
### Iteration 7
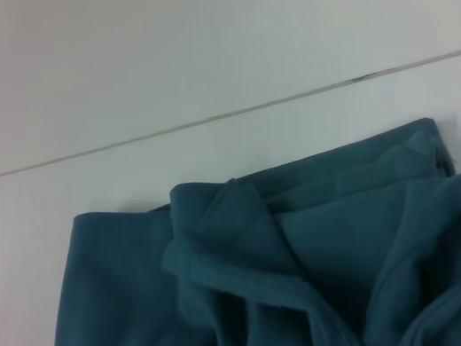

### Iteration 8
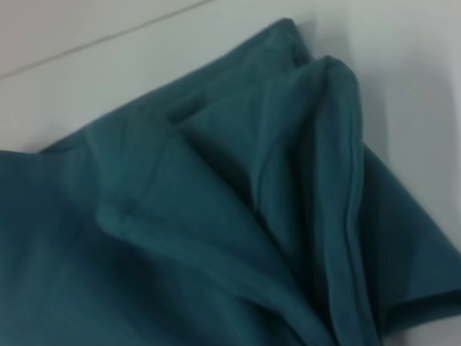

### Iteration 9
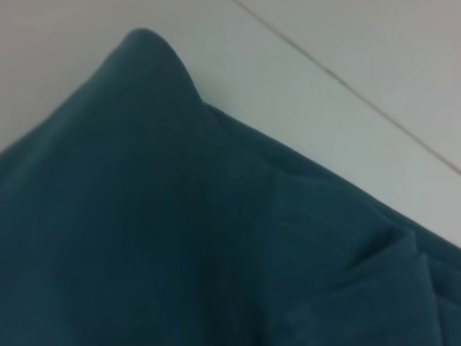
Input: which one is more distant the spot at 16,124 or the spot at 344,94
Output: The spot at 344,94.
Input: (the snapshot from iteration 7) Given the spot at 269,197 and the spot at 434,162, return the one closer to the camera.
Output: The spot at 434,162.
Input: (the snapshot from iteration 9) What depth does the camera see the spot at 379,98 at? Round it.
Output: Around 32cm.
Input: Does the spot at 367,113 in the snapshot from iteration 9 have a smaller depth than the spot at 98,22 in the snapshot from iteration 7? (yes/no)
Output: Yes.
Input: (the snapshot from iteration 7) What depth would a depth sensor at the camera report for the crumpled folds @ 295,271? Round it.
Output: Around 29cm.
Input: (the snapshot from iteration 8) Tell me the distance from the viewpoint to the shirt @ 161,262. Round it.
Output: Around 27cm.
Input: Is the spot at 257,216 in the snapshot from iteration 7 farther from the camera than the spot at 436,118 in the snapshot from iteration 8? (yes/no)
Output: Yes.
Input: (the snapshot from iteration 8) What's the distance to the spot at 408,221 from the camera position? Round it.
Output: Around 24cm.
